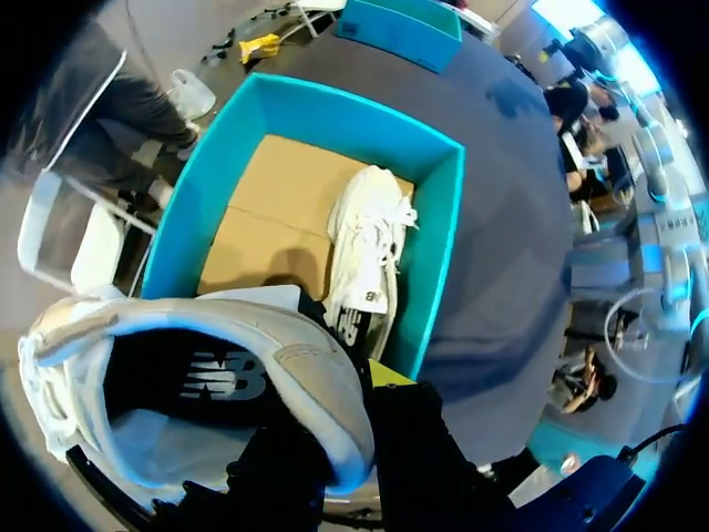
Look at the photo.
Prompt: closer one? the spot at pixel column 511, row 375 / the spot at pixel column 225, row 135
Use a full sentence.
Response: In the comparison between the spot at pixel column 511, row 375 and the spot at pixel column 225, row 135, the closer to the camera is the spot at pixel column 225, row 135.

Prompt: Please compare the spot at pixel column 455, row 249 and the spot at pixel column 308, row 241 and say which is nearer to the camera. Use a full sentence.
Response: Between the spot at pixel column 308, row 241 and the spot at pixel column 455, row 249, the nearer to the camera turns out to be the spot at pixel column 308, row 241.

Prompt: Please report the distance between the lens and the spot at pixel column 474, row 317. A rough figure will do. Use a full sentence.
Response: The camera sees the spot at pixel column 474, row 317 at a depth of 0.41m.

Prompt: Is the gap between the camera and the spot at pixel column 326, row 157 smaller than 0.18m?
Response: No

